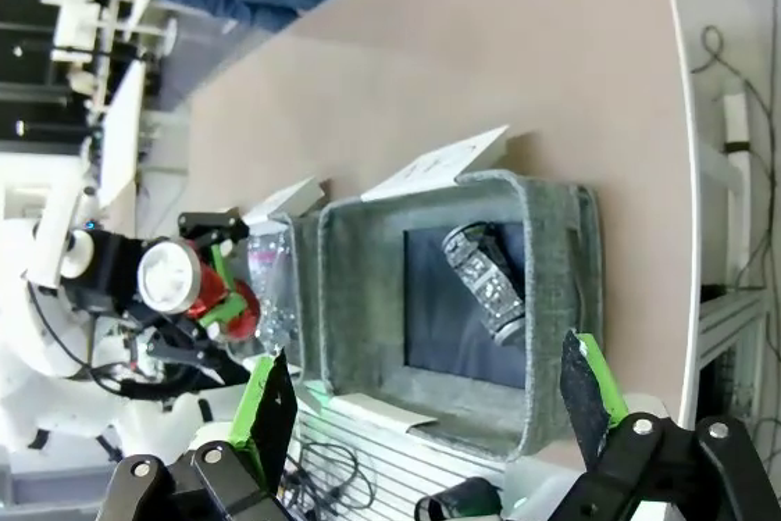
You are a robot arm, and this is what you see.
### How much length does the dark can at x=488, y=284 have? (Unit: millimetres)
116 millimetres

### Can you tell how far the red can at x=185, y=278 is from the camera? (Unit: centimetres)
34.3 centimetres

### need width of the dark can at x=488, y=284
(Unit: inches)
1.6 inches

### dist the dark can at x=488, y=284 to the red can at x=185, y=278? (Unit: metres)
0.257 metres

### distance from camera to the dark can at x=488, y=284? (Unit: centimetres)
45.0 centimetres

